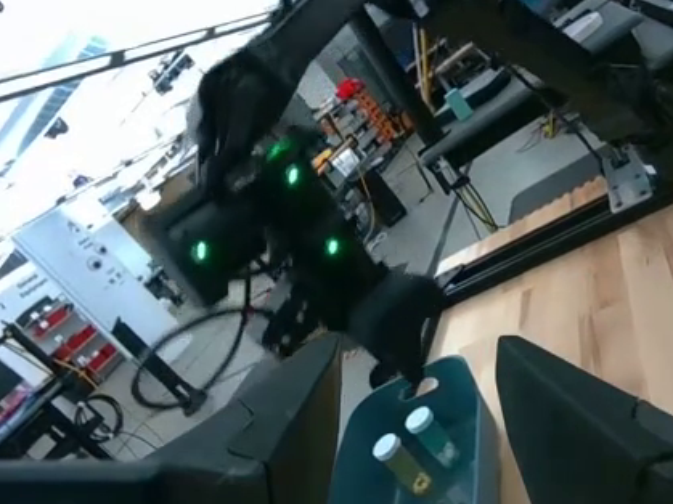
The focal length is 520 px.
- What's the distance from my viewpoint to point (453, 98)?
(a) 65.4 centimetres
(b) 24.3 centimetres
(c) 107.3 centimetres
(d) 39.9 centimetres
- c
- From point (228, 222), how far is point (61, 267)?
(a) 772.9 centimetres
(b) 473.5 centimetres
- b
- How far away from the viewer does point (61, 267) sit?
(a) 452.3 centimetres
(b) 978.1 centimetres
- a
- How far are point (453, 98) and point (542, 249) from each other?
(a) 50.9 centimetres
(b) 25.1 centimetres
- a
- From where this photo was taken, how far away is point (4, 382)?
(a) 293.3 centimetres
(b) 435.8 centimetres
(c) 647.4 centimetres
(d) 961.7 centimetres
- a
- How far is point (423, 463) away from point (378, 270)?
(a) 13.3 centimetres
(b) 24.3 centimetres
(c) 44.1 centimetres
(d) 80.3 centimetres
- b
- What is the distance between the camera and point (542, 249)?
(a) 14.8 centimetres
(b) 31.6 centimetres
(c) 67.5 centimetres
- c
